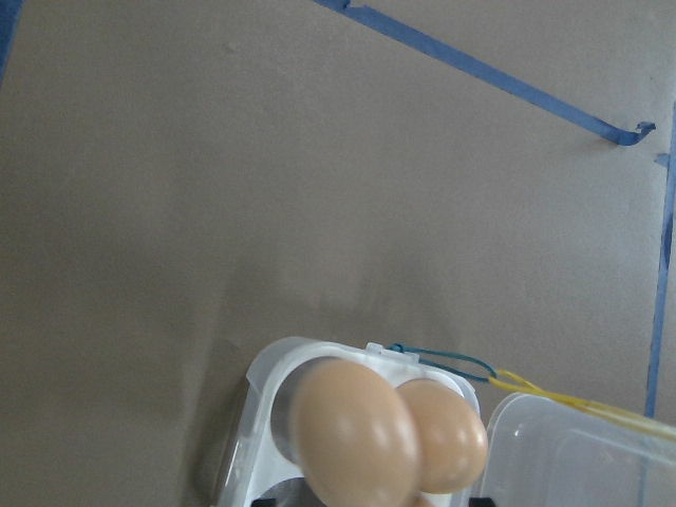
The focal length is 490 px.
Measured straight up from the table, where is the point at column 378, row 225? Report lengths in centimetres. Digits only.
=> 0.0
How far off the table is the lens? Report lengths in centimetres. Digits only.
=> 21.0
